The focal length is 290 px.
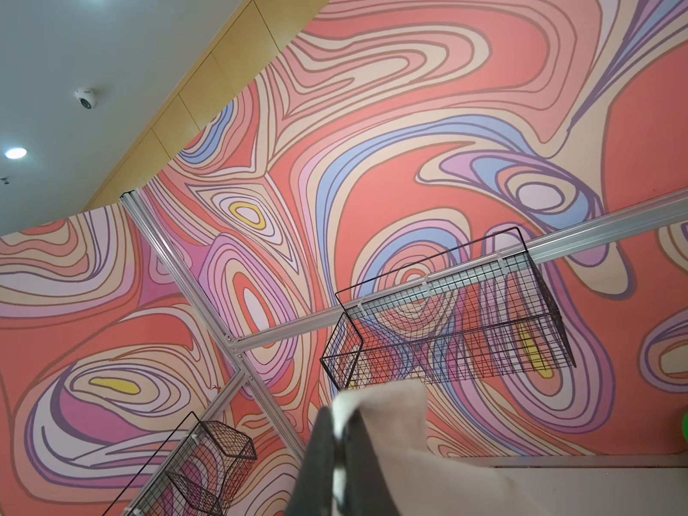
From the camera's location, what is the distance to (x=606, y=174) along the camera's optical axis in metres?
0.446

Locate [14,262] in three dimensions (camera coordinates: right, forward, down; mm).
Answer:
(-651, 545, 9)

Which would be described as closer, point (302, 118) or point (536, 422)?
point (302, 118)

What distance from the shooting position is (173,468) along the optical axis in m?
0.642

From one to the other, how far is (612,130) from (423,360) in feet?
1.681

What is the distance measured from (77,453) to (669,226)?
1.071 m

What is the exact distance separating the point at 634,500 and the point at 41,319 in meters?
1.145

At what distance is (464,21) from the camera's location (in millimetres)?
432

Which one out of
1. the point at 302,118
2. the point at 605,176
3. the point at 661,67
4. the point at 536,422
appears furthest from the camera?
the point at 536,422

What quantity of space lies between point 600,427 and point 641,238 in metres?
0.373

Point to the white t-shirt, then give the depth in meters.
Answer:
(406, 446), 0.119 meters

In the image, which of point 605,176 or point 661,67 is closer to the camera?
point 661,67

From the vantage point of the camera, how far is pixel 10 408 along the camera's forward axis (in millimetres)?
484

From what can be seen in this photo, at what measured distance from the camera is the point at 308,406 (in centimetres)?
88.9

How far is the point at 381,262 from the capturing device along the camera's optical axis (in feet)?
2.062

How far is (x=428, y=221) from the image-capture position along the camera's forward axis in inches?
22.15

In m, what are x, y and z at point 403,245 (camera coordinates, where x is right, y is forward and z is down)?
(0.119, 0.599, -0.023)

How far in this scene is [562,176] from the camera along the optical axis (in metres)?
0.465
